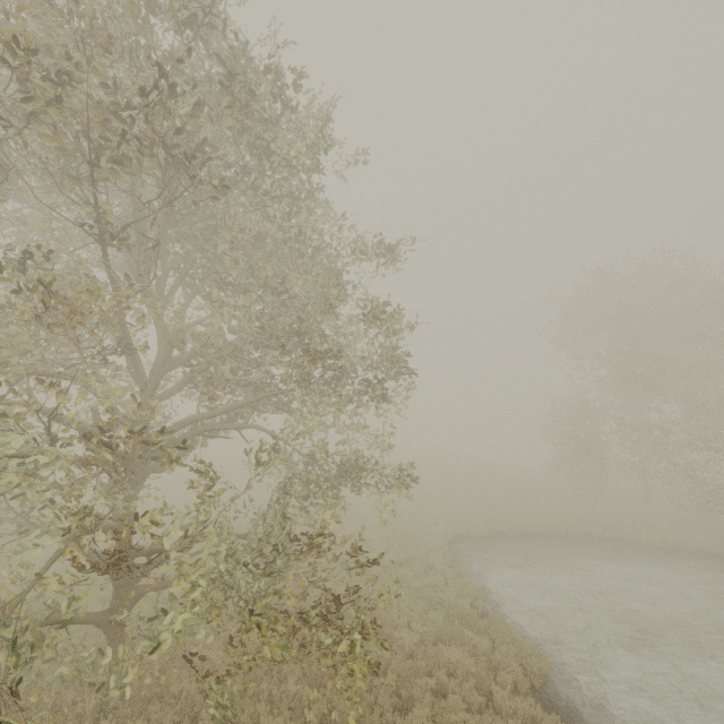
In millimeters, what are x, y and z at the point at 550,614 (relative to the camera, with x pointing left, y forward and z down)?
(-6366, 12234, 8545)

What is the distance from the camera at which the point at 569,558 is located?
55.0ft

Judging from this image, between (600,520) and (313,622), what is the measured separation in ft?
70.4

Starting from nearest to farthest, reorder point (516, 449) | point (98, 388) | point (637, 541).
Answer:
point (98, 388), point (637, 541), point (516, 449)

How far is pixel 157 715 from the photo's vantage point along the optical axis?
6.85 meters

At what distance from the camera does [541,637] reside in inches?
431

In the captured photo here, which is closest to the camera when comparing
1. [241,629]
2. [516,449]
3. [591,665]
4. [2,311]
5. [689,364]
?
[241,629]

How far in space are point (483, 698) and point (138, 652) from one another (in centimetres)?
716

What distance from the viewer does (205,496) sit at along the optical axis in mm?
6012

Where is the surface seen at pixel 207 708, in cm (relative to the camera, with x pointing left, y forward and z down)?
(306, 718, 688)

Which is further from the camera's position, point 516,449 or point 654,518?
point 516,449

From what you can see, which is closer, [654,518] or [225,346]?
[225,346]

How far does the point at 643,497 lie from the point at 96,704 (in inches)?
1328

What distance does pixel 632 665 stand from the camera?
33.0 ft

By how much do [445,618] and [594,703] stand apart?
3946 mm

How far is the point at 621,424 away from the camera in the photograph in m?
22.1

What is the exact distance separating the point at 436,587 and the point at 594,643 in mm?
4890

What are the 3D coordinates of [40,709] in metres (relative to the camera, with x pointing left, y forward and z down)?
(6.38, 7.18, 6.90)

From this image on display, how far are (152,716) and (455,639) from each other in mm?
7186

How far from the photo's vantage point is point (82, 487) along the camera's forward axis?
5.31 m

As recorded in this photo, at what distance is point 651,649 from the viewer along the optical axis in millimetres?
10773

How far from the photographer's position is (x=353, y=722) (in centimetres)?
582

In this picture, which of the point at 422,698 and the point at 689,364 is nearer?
the point at 422,698
